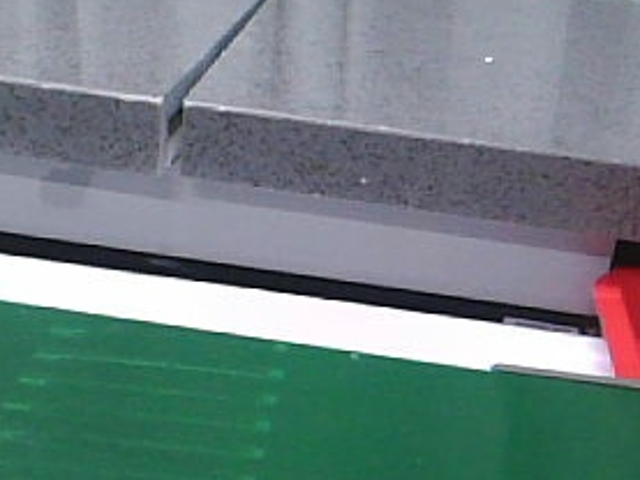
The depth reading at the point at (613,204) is 533 mm.
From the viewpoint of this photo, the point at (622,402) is 377 mm away.
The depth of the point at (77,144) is 553 mm.
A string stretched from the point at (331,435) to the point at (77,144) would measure 265 mm.
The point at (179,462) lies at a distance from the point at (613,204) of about 287 mm.
